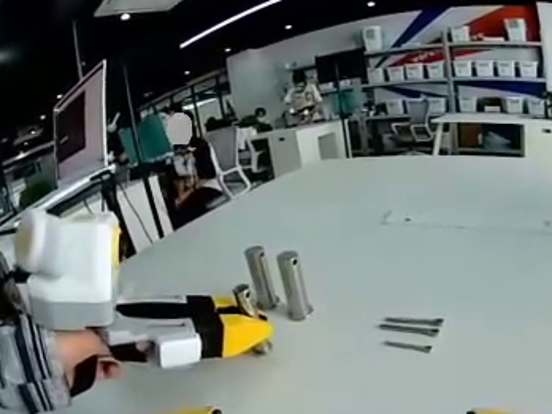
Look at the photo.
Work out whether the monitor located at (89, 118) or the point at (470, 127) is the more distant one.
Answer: the point at (470, 127)
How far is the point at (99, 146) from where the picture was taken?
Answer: 66.7 centimeters
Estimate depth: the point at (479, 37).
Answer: 403.7 centimeters
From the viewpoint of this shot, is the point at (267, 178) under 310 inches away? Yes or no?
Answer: yes
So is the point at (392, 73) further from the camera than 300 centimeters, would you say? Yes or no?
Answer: yes
